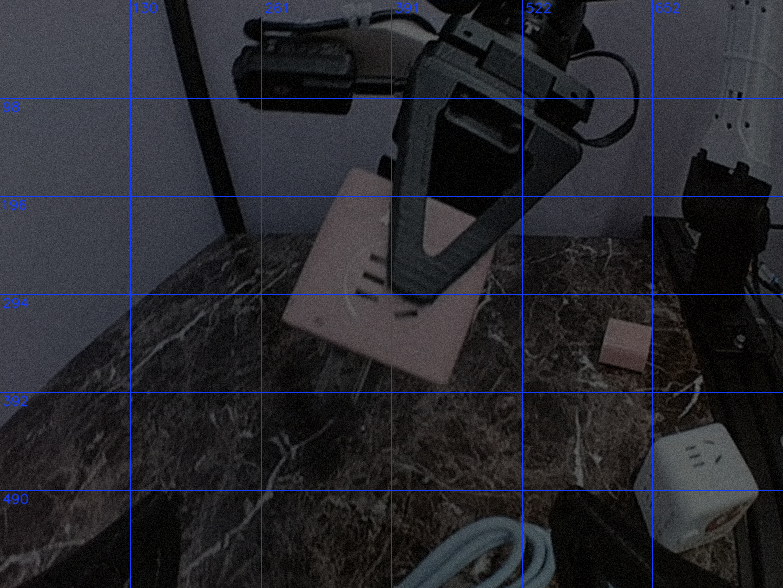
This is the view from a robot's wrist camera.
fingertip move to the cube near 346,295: 0.01 m left, 0.03 m up, 0.07 m forward.
